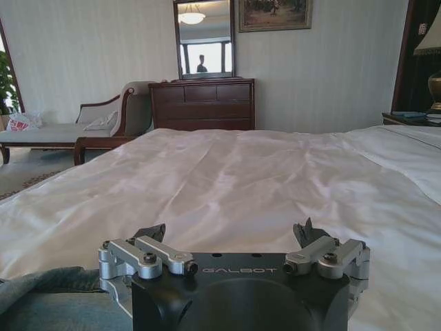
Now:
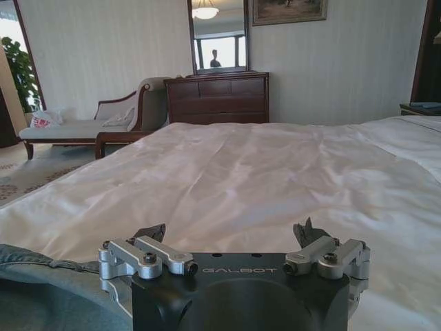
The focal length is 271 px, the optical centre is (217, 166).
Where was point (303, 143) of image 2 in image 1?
[289, 152]
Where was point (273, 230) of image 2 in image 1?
[258, 248]
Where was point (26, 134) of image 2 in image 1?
[2, 137]
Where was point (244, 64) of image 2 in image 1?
[230, 70]
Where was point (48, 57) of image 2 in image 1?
[28, 58]
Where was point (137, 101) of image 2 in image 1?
[120, 105]
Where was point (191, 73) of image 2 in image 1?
[177, 78]
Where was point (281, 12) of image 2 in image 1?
[267, 19]
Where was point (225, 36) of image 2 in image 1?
[212, 42]
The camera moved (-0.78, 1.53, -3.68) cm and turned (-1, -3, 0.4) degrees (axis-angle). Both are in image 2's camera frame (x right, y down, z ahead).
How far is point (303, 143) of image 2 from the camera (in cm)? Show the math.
Same point in image 1: (289, 152)
Lens distortion: small
Without the rotation = (289, 152) rotated by (1, 3, -0.4) degrees = (304, 146)
Shift in y = 146 - 143 = 3 px, too small to triangulate
Estimated depth ≈ 112.8 cm
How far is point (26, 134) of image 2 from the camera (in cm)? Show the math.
Same point in image 1: (2, 137)
Lens distortion: small
Without the rotation = (2, 137) rotated by (1, 3, -0.4) degrees = (24, 135)
Shift in x = 24 - 26 = -2 px, too small to triangulate
Estimated depth ≈ 327.6 cm
